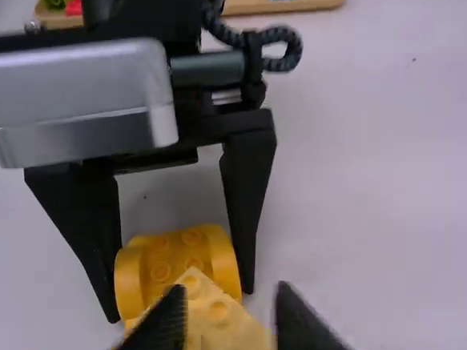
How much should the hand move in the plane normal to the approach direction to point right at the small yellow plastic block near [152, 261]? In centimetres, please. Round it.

Left 4 cm and down 3 cm.

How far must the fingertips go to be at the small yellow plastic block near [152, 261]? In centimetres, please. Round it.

About 7 cm.

